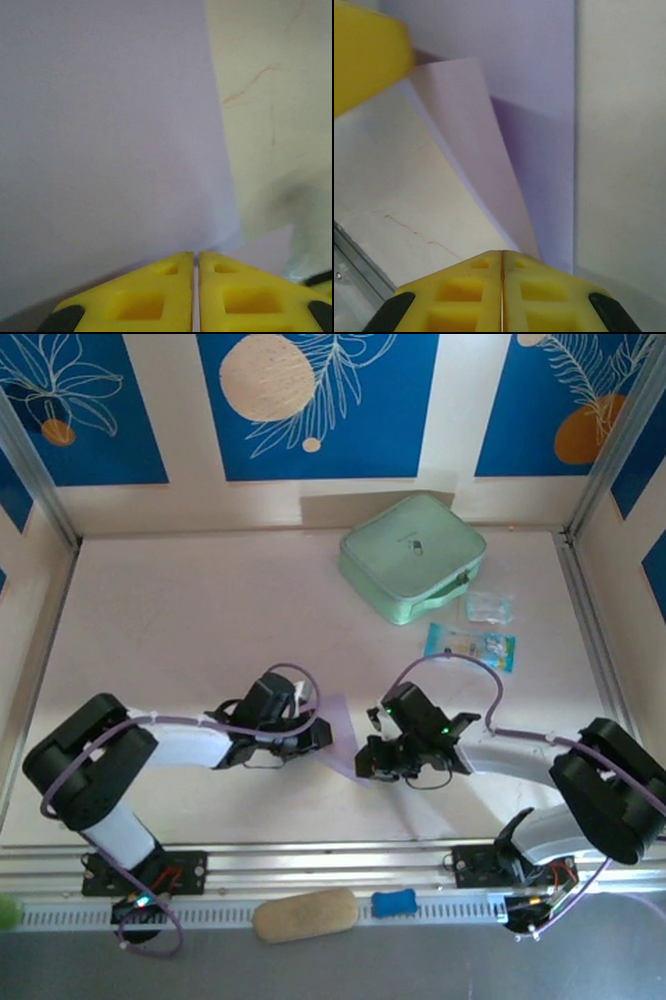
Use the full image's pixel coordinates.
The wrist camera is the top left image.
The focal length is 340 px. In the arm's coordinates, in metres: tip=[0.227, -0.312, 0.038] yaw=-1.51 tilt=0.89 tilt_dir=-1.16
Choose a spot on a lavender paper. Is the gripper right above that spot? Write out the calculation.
Lavender paper: at (54, 110)
Spot straight below the gripper: (144, 244)
Error right in the picture ≈ -0.026 m
Error up in the picture ≈ 0.045 m
Picture right, in the arm's axes = (cos(yaw), sin(yaw)) = (cos(-1.51), sin(-1.51)) = (0.061, -0.998)
Picture up, in the arm's axes = (-sin(yaw), cos(yaw)) = (0.998, 0.061)
Move = error right × picture right + error up × picture up = -0.026 × (0.061, -0.998) + 0.045 × (0.998, 0.061) = (0.043, 0.029) m
Goal = tip + move = (0.227, -0.312) + (0.043, 0.029) = (0.270, -0.283) m
Length of the move = √(0.043² + 0.029²) = 0.052 m
Lined up (within 0.02 m)? 0.052 ≥ 0.02, so no
